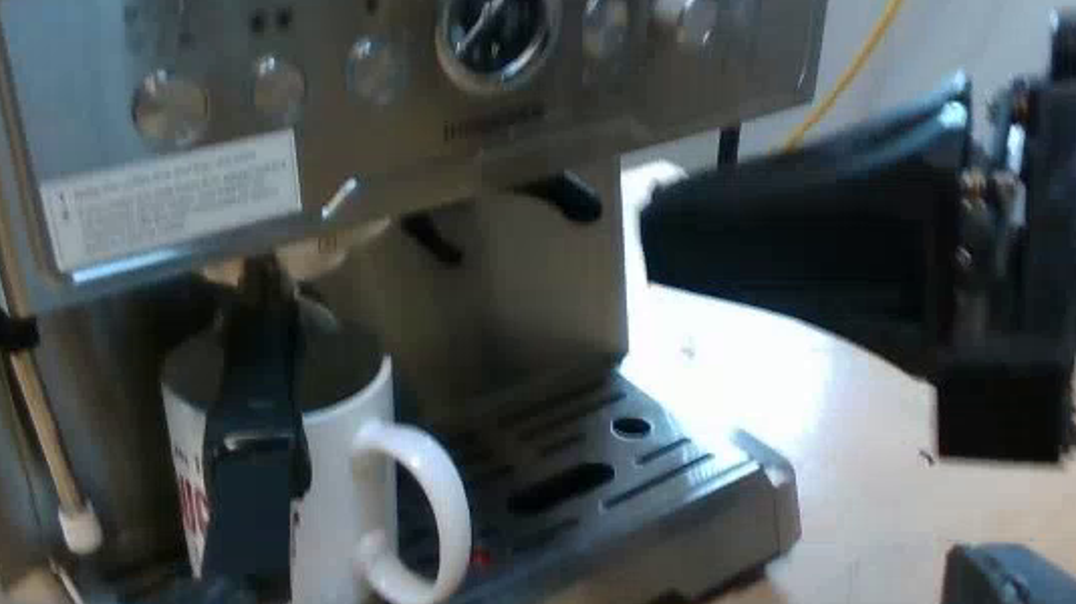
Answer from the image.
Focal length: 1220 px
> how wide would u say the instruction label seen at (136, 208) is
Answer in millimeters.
I'd put it at 23 mm.
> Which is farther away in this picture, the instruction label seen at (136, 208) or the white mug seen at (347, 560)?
The white mug is further.
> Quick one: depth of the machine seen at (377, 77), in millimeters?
The camera is 350 mm from the machine seen at (377, 77).
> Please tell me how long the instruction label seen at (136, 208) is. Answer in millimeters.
Estimated 68 mm.
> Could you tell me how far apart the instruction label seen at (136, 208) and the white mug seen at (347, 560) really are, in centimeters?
Approximately 17.2 cm.
